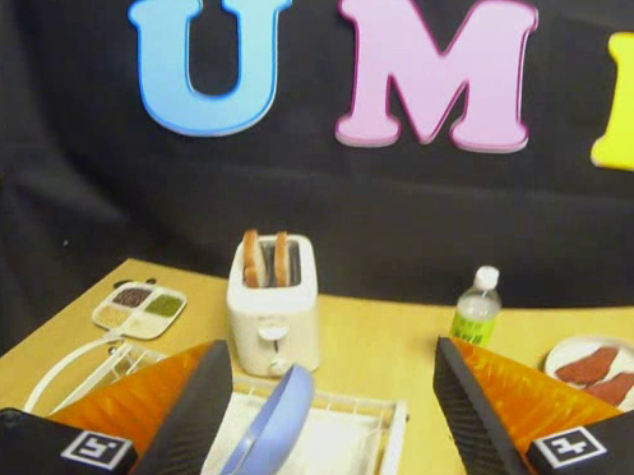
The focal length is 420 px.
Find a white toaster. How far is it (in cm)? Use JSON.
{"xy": [273, 313], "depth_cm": 49.4}
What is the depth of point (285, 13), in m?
0.65
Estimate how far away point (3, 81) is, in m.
0.67
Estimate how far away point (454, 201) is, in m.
0.75
